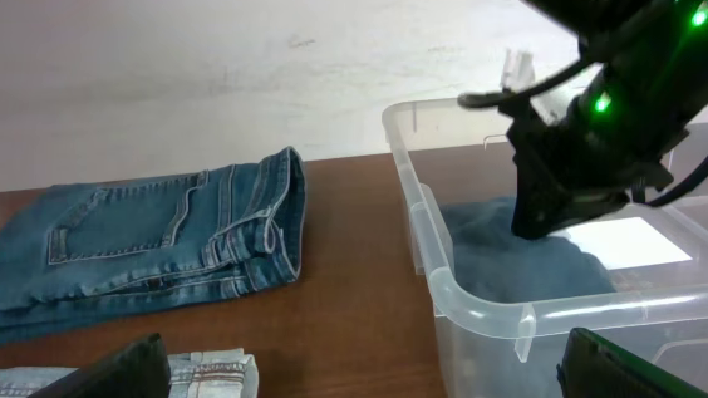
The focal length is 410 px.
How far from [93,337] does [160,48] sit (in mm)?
393

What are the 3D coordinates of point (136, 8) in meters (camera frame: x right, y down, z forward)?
(-0.285, -0.250, 0.547)

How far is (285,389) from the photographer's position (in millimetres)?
291

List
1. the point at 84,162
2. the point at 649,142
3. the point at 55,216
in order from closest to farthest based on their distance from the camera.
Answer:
the point at 649,142 < the point at 55,216 < the point at 84,162

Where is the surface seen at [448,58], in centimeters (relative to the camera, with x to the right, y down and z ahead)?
(13.9, -20.5, 59.4)

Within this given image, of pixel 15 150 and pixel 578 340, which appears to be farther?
pixel 15 150

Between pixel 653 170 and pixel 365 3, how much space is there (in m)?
0.436

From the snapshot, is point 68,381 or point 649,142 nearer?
point 68,381

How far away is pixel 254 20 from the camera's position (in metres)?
0.559

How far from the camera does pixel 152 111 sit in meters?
0.610

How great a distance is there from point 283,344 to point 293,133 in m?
0.378

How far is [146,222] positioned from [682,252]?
0.529m

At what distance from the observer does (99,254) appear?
395mm

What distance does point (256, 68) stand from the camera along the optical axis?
588 millimetres

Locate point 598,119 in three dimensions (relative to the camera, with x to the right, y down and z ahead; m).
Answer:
(0.141, -0.046, 0.230)

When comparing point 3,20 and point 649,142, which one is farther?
point 3,20

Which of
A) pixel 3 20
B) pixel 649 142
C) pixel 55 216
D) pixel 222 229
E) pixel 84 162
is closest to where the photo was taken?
pixel 649 142

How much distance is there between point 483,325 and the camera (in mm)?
150

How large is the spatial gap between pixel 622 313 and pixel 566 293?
0.565 feet

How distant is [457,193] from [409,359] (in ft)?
0.598

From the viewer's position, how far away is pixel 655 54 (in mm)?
196

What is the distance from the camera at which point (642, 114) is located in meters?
0.213

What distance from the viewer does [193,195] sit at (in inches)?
17.84
